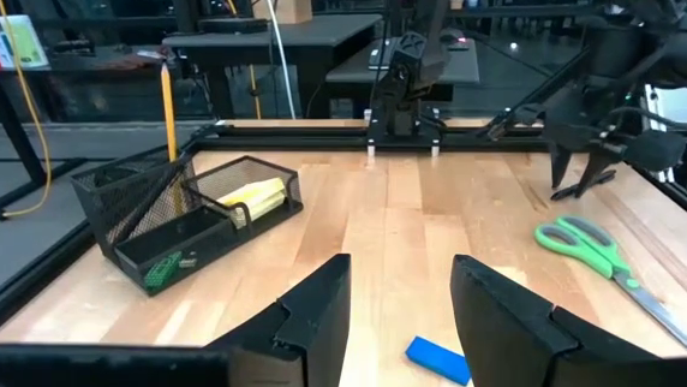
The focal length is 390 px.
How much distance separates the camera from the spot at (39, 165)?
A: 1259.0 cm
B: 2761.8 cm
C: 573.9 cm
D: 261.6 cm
D
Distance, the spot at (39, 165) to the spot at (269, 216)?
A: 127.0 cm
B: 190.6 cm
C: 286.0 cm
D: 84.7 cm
C
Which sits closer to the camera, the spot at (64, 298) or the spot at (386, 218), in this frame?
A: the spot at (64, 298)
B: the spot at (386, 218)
A
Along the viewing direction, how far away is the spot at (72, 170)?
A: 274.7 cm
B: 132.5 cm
A
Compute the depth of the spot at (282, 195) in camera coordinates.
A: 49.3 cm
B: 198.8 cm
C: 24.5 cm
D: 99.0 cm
A
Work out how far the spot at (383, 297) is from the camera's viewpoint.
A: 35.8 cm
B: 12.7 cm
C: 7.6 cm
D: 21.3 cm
A
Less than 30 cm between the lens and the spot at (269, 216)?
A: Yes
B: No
B
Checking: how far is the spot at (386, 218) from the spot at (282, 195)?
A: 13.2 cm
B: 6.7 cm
A
